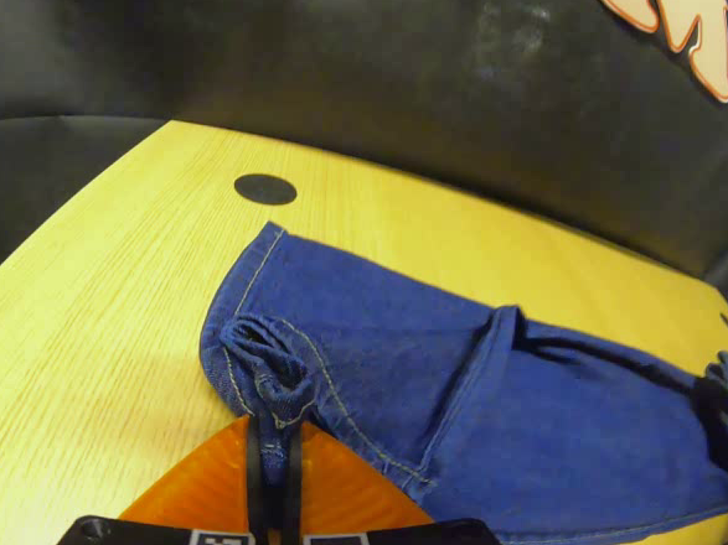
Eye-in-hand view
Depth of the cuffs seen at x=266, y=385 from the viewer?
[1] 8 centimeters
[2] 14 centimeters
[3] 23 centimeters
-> [2]
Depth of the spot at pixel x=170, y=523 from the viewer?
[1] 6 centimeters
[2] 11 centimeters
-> [1]
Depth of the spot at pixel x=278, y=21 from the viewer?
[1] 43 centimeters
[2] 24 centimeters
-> [2]
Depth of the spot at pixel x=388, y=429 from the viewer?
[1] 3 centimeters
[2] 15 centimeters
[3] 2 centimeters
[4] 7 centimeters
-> [2]
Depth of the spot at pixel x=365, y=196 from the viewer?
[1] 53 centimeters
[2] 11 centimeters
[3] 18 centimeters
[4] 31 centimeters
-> [4]
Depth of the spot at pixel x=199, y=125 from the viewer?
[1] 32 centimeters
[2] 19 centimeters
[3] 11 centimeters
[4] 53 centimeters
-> [1]
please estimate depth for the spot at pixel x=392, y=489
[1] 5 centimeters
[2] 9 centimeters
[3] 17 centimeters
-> [2]
